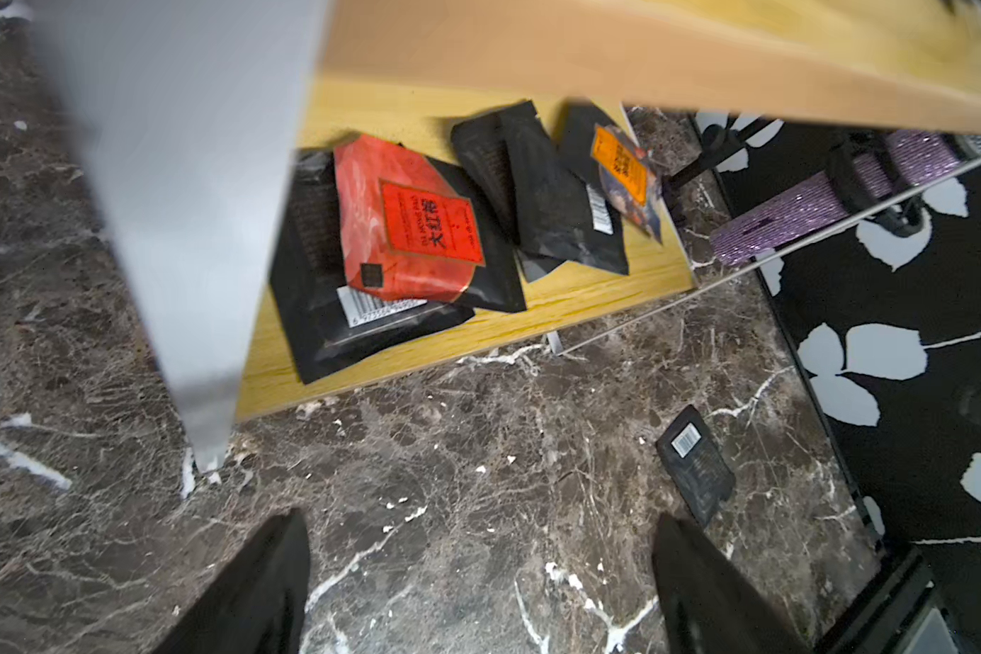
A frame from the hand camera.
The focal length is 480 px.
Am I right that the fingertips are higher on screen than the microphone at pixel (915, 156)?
No
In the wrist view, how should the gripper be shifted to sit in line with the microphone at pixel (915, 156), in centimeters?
Right by 29.2 cm / up by 0.4 cm
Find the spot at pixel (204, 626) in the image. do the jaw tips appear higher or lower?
Higher
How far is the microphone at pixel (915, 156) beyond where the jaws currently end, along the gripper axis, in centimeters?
26.8 cm
